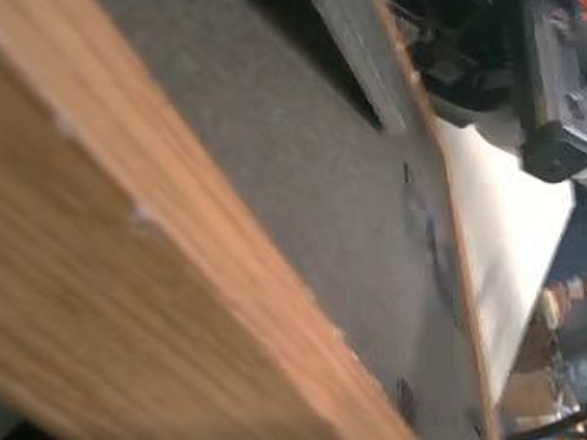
pixel (435, 77) z distance from camera: 16.2 centimetres
closer to viewer pixel (0, 273) vs pixel (538, 73): pixel (0, 273)
depth of pixel (220, 371): 5.3 centimetres
est. distance pixel (340, 434) to pixel (435, 77): 12.4 centimetres
pixel (14, 231) camera depth: 5.2 centimetres
